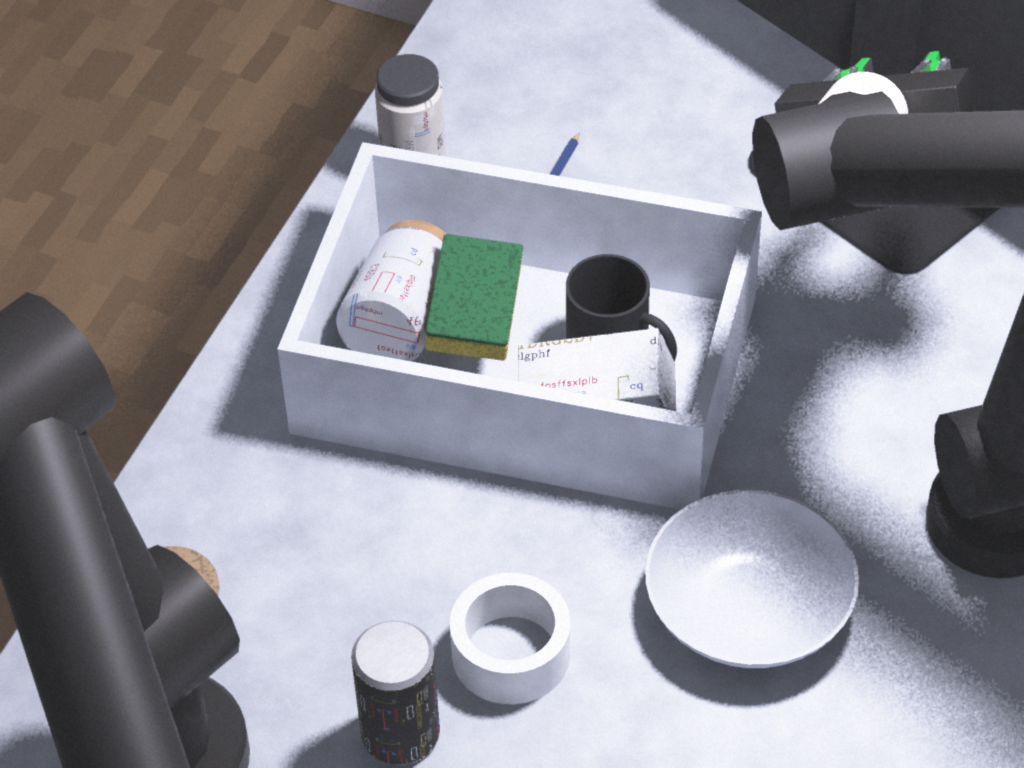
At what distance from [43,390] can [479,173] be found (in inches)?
25.95

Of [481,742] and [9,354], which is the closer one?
[9,354]

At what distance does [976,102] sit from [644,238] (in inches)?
12.88

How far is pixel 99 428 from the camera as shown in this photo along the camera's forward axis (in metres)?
3.412

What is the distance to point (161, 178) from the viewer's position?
3.700m

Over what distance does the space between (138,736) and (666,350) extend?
0.705 meters

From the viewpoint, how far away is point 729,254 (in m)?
2.390

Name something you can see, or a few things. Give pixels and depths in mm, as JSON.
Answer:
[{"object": "jar", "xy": [393, 293], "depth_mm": 2295}]

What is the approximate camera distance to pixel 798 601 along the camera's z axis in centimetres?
222.1

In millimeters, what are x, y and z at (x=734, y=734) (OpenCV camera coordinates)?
(184, 291, 2143)

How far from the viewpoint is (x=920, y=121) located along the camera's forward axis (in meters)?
1.932

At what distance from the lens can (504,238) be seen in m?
2.453

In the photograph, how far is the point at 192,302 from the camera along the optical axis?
3.549m

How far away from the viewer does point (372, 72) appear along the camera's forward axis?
12.563ft

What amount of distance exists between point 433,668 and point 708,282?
0.545 m

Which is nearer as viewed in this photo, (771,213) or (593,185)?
(771,213)

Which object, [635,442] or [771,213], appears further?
[635,442]

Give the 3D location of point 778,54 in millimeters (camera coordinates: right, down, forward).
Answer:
(274, -339, 2657)
